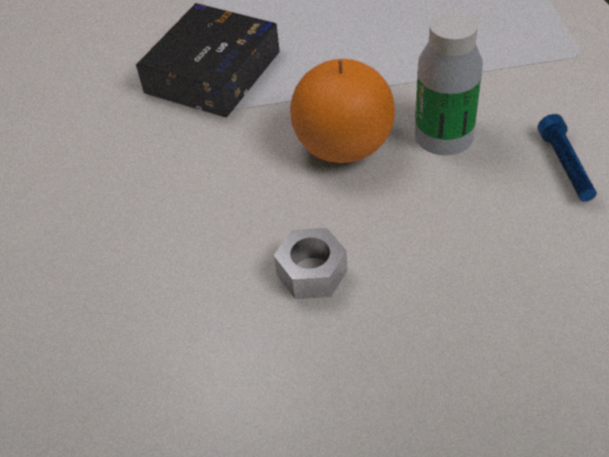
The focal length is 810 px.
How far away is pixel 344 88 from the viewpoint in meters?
0.521

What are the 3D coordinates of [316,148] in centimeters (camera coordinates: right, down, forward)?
(0.8, -5.3, 53.9)

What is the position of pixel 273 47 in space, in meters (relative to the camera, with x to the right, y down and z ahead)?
(-0.024, -0.143, 0.639)

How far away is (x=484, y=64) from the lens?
627 millimetres

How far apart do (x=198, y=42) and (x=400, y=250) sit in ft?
0.778

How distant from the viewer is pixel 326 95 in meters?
0.522

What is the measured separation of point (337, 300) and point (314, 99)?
0.434 ft

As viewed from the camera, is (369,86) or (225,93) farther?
(225,93)

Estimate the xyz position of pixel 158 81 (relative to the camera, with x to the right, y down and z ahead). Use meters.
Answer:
(-0.110, -0.110, 0.611)

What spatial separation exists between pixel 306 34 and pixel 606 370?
0.364 metres

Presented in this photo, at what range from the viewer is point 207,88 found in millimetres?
590

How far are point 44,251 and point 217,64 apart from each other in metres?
0.186

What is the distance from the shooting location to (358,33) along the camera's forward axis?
663mm

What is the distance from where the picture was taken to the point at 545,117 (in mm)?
559

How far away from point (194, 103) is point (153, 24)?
0.403ft

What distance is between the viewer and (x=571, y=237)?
0.510 m

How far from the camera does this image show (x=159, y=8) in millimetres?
706

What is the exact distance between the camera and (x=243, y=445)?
434mm

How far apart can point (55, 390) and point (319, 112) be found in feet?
0.765
